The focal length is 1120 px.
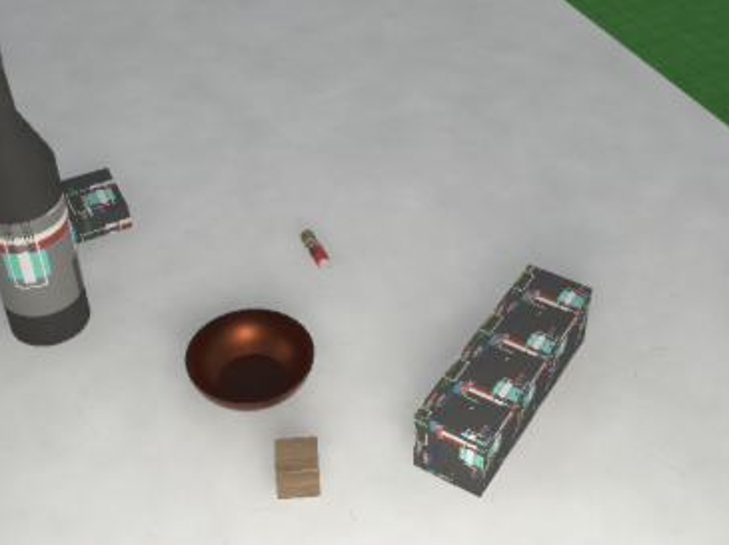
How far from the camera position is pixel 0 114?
90.6 cm

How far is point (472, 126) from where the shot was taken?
131.3 centimetres

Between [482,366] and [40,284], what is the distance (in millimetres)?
400

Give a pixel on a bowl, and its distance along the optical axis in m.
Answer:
[250,360], 1.034 m

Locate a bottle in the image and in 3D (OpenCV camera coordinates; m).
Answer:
(20, 210), at (-0.291, -0.053, 0.946)

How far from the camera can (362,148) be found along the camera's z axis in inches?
50.47

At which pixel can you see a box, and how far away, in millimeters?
[500, 380], 928 millimeters

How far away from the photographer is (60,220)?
0.98m

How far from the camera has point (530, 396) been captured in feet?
3.11

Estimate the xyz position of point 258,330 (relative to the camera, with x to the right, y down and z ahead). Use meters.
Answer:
(-0.098, 0.054, 1.043)

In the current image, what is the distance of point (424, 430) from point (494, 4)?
80.1cm

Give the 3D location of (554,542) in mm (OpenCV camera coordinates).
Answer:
(150, 212, 894)

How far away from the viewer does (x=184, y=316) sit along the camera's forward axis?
1083 millimetres

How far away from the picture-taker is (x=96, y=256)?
1.15 metres

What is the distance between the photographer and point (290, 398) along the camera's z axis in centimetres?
100.6
